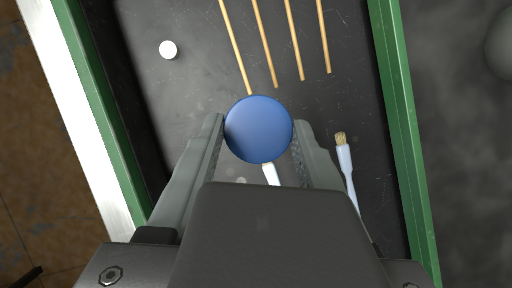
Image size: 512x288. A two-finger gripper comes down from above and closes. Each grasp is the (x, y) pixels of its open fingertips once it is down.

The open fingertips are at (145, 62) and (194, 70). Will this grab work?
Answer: No

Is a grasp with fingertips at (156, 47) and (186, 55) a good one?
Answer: Yes

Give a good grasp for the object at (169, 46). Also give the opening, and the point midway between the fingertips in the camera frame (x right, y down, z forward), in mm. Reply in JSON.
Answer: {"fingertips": [[163, 66], [179, 36]], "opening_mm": 43, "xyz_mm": [-110, -120, 322]}

